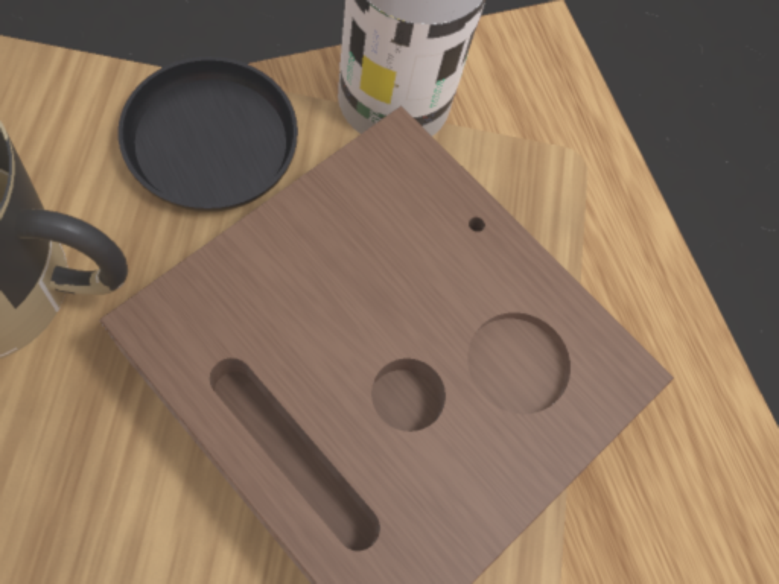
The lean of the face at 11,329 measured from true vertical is 4°.
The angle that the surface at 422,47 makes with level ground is 90°.
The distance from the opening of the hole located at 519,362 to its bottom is 0.7 cm.
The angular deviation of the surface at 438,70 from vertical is 0°.
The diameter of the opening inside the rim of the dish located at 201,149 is 7.5 cm.
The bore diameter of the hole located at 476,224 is 0.7 cm.
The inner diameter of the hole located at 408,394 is 2.8 cm.
